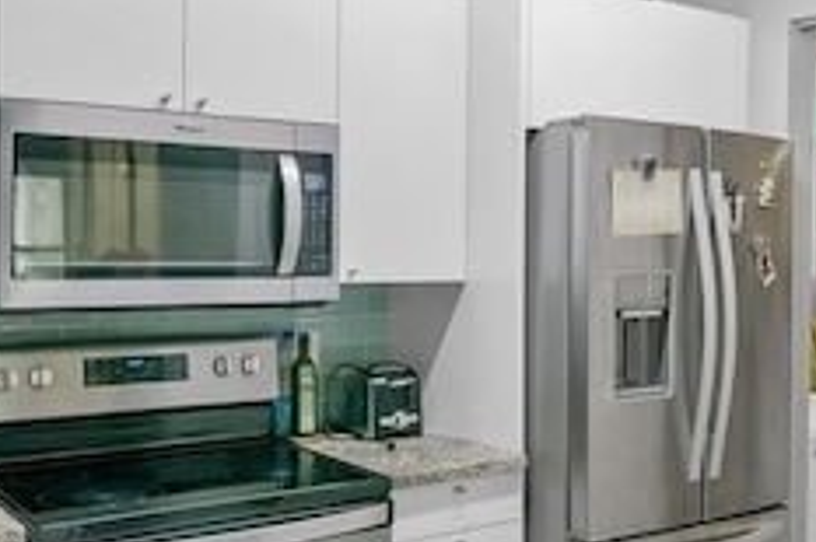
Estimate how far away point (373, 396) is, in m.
3.052
